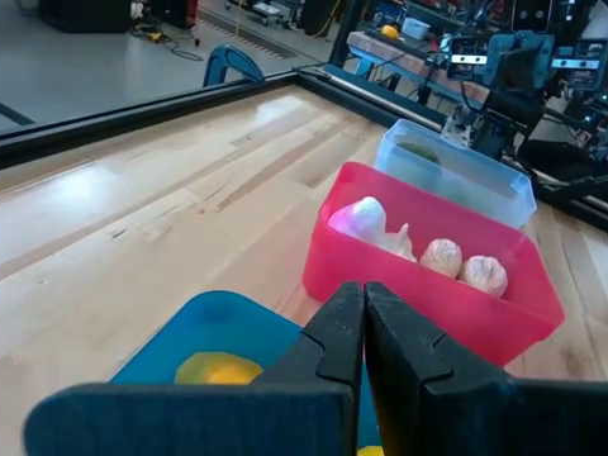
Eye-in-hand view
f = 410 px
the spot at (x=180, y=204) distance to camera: 0.354m
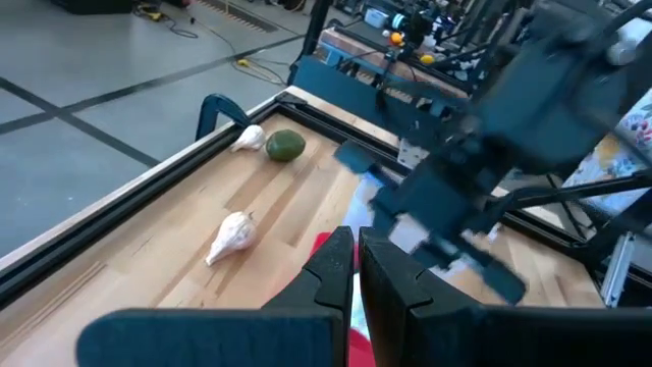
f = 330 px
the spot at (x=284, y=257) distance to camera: 0.419m
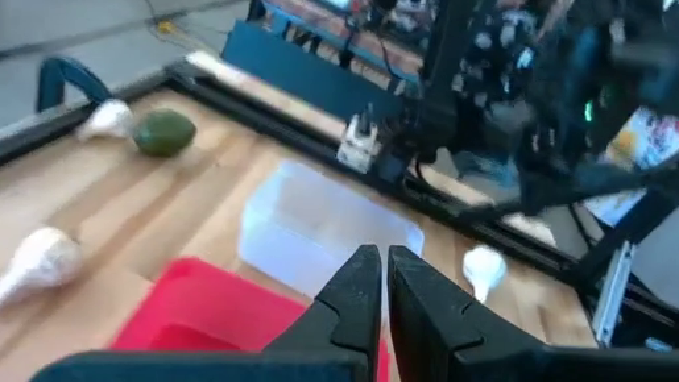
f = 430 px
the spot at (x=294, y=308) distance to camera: 0.344m
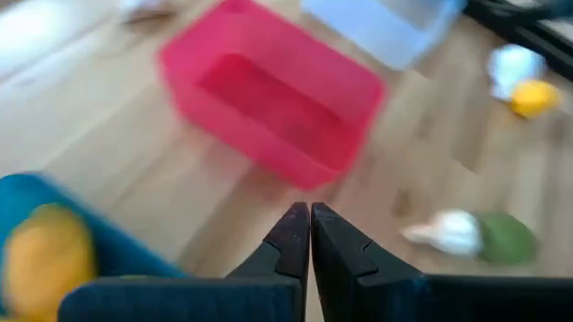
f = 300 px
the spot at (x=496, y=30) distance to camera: 0.514m
